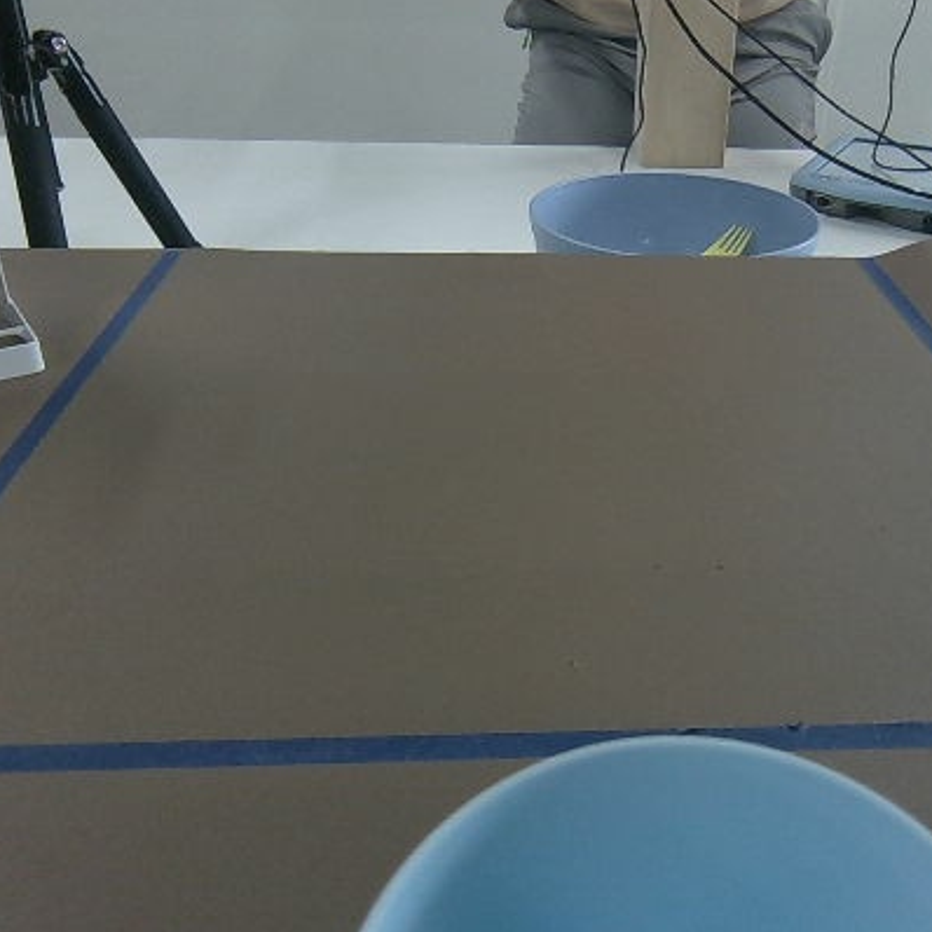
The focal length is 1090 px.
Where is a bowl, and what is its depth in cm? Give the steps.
Position in the image: (626, 211)
Opposite edges: (530, 212), (818, 216)
Apparent size = √((818 - 530)² + (216 - 212)²) = 288 px
Real size ≈ 19.6 cm
Distance from the camera = focal length × real size / apparent size = 1090 × 19.6 / 288 = 74.2 cm
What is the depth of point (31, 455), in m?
0.418
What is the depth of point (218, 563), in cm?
36.3
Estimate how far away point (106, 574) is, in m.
0.355
